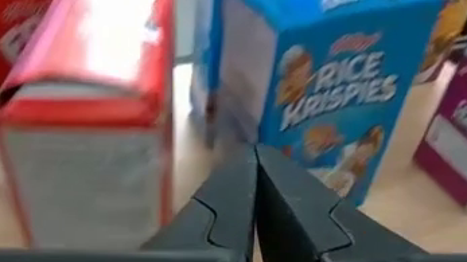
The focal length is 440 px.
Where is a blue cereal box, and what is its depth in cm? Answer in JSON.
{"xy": [330, 19], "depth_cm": 13.9}
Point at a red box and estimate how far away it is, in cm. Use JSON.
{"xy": [85, 106], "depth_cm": 9.5}
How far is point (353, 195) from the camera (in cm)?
20.9
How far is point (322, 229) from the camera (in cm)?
6.4
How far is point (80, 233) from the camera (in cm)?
11.6
